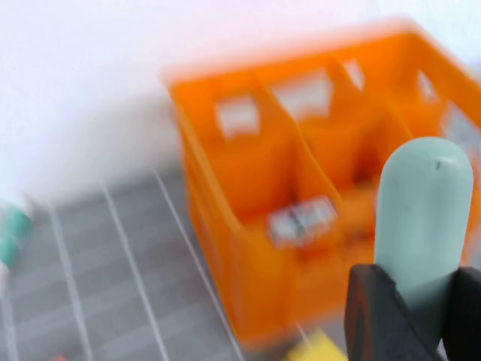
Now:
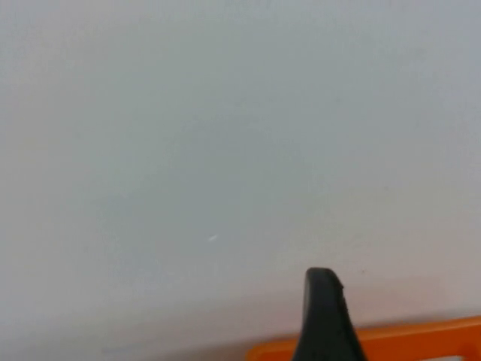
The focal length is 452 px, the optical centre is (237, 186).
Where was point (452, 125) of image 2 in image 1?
out of view
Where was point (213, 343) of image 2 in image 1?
[150, 108]
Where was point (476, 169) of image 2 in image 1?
out of view
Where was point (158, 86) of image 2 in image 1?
out of view
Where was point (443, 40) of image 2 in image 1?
out of view
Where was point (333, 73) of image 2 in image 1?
out of view
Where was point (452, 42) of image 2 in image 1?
out of view
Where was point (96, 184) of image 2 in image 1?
out of view
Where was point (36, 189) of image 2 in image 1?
out of view
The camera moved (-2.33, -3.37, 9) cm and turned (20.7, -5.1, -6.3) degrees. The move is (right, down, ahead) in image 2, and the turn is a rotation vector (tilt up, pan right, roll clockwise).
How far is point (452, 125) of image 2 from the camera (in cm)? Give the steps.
In image 1: out of view, so can't triangulate
Depth ≈ 27.2 cm
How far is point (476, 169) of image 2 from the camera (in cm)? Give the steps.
In image 1: out of view, so can't triangulate
Depth ≈ 29.3 cm
